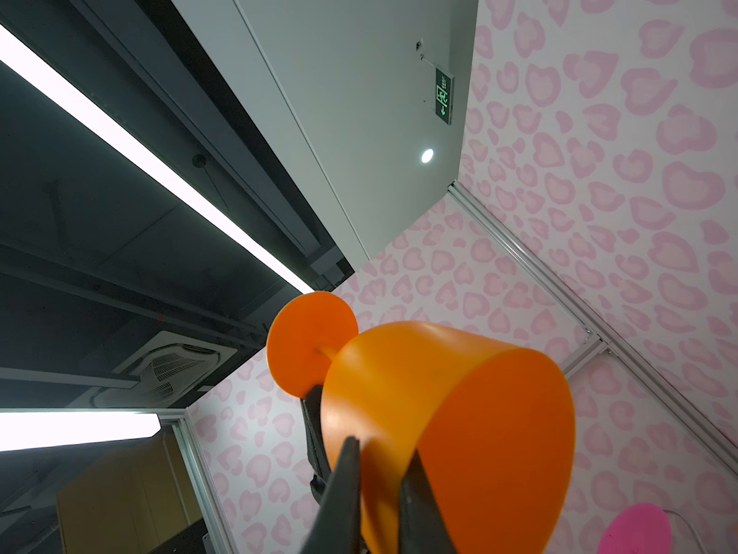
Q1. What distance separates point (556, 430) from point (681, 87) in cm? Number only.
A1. 47.6

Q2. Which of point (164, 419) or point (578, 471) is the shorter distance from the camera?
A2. point (578, 471)

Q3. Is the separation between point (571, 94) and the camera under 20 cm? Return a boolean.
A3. False

